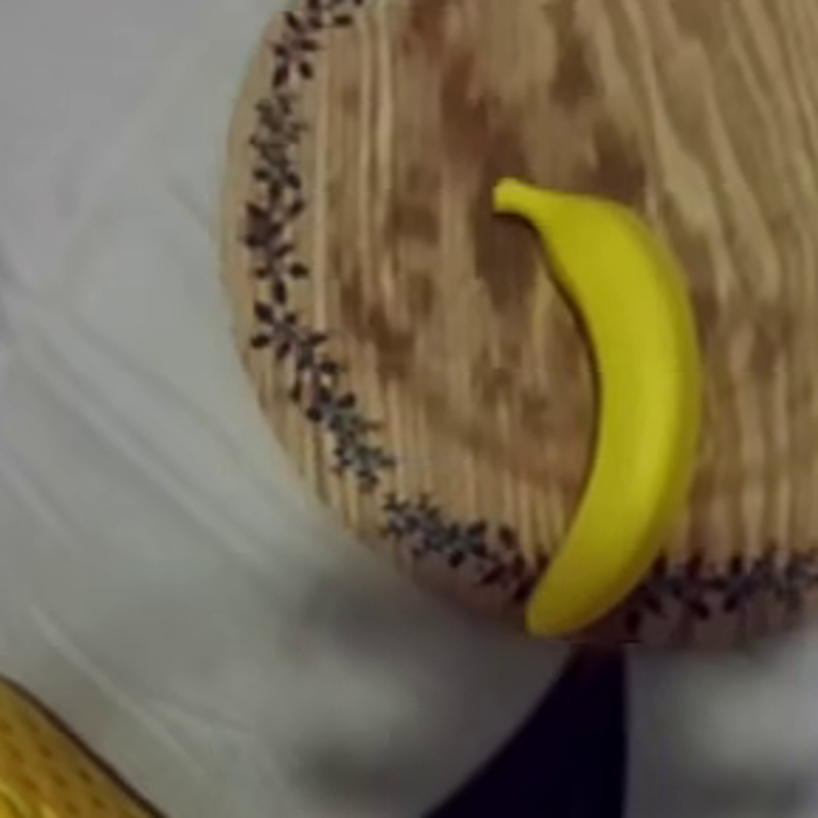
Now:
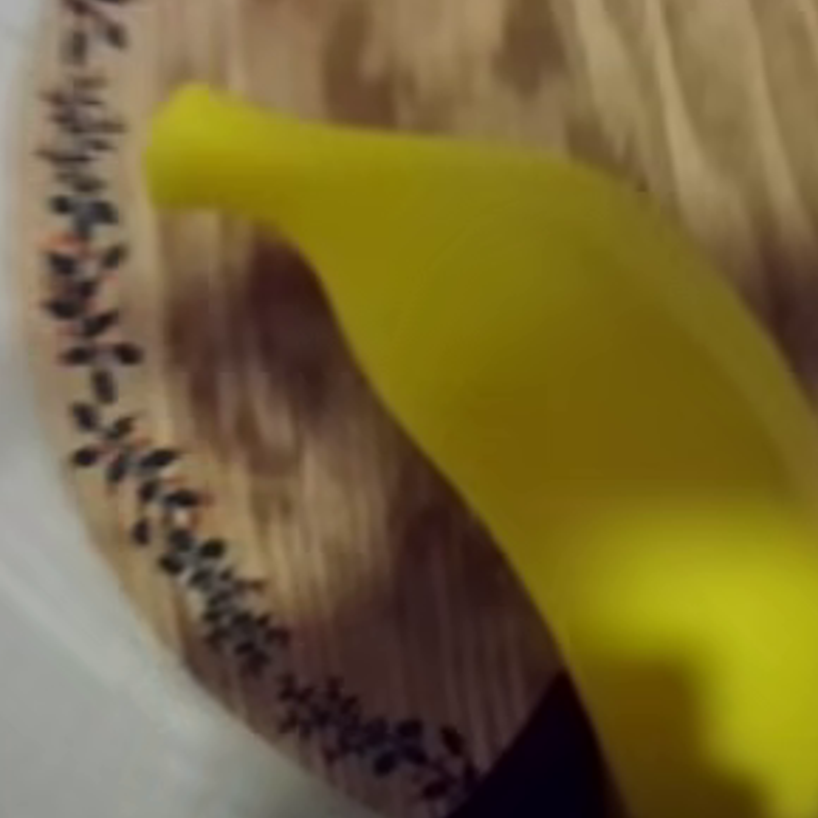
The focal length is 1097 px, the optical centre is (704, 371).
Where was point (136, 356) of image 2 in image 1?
[305, 272]
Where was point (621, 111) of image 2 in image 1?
[627, 118]
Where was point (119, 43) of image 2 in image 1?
[307, 74]
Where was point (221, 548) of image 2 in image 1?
[352, 400]
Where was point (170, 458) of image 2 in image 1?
[322, 339]
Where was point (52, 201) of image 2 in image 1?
[256, 172]
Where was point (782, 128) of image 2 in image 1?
[726, 121]
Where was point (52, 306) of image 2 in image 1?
[248, 240]
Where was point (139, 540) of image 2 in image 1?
[294, 397]
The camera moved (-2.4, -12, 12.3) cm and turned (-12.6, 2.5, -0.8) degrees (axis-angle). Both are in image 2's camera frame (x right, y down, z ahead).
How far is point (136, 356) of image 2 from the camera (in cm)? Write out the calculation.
Match in image 1: (305, 272)
Lens distortion: too large to triangulate
Depth by eye ≈ 24.9 cm
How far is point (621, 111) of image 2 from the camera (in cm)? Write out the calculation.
Match in image 1: (627, 118)
Lens distortion: small
Corrected for the turn = (627, 118) rotated by (12.6, -2.5, 0.8) degrees = (576, -158)
Shift in y = -158 - 111 = -269 px
Pixels from centre = -158 - 371 = -529 px
Depth = (focal length × move down - pixels from centre × move ahead) / shift = (1097 × (-12) - (-529) × 12.3) / (-269) = (-13164 - (-6506.7)) / (-269) = -6657.3 / (-269) = 24.7 cm
